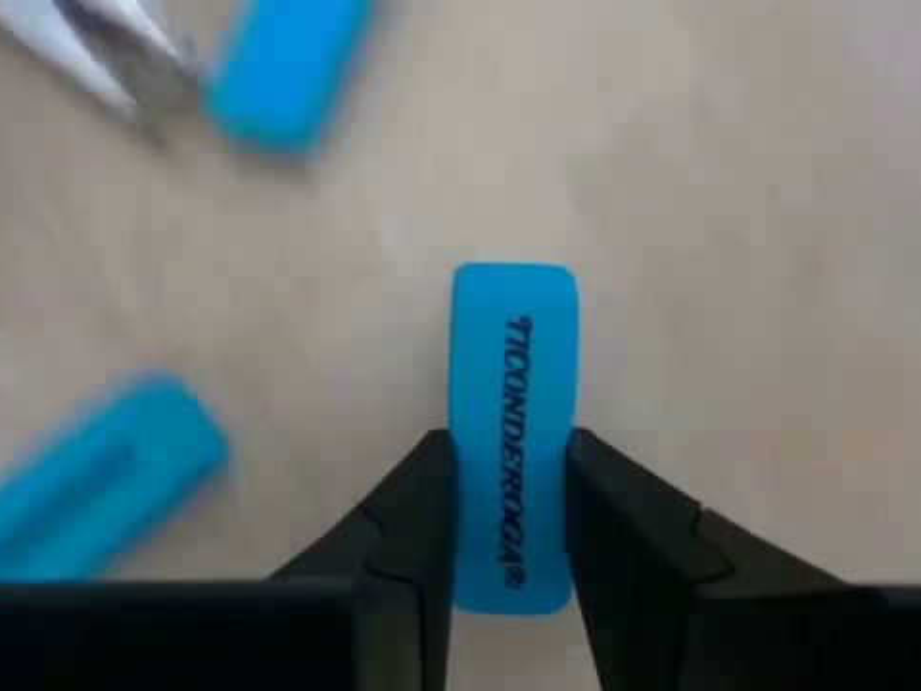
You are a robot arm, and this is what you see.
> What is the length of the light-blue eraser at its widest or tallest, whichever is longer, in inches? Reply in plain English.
2.2 inches, roughly.
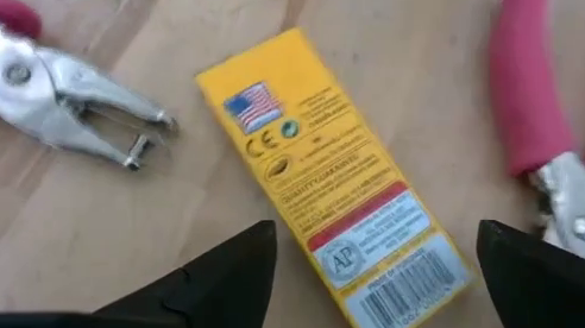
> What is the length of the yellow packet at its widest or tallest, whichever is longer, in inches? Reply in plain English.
3.8 inches, roughly.
